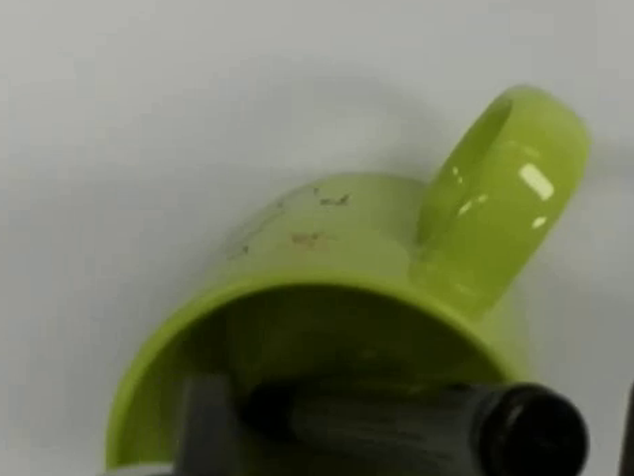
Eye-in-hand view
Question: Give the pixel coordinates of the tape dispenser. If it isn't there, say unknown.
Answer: unknown

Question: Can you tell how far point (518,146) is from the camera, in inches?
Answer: 7.1 inches

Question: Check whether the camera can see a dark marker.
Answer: yes

